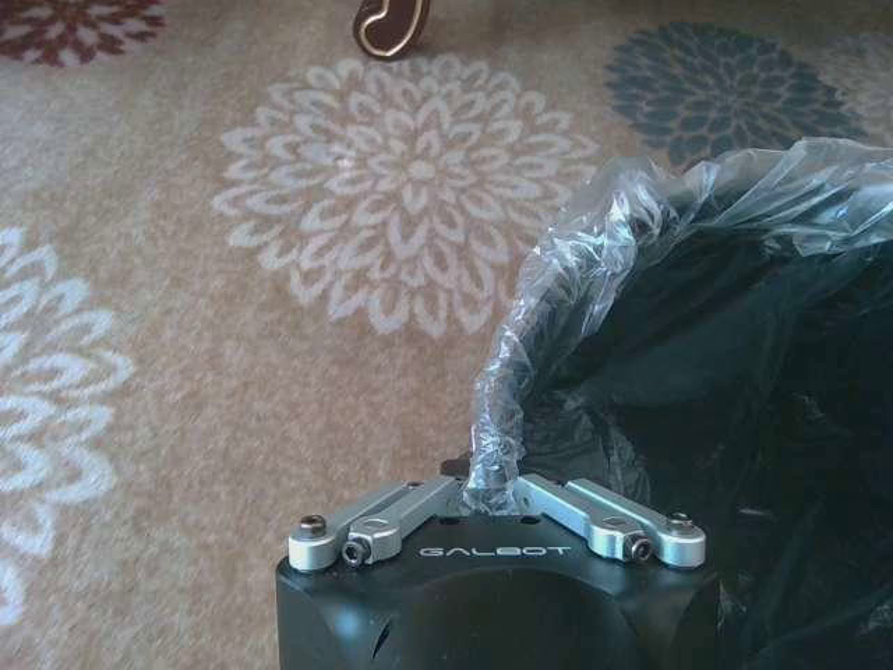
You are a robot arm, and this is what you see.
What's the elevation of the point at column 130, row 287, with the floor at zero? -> 0 centimetres
